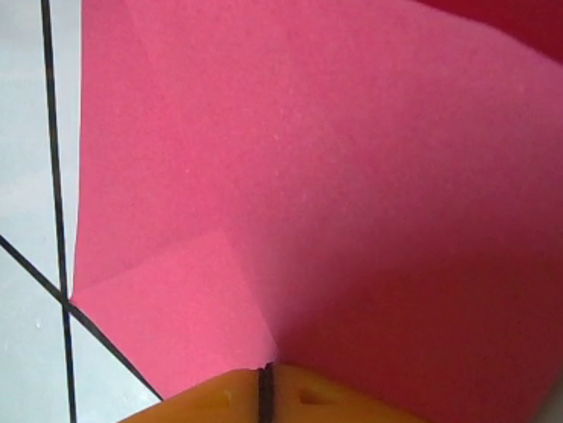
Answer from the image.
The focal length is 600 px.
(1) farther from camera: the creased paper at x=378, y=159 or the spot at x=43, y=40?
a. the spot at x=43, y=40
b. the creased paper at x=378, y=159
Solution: a. the spot at x=43, y=40
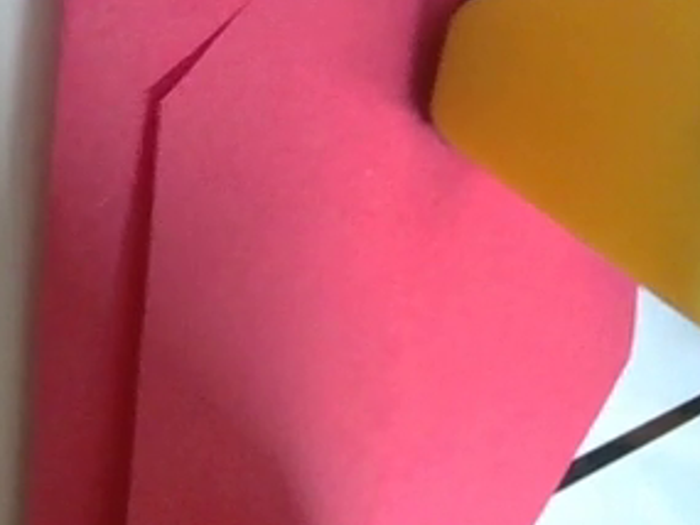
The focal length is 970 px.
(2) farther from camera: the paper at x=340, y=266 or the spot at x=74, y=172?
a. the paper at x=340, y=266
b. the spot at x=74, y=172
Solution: a. the paper at x=340, y=266
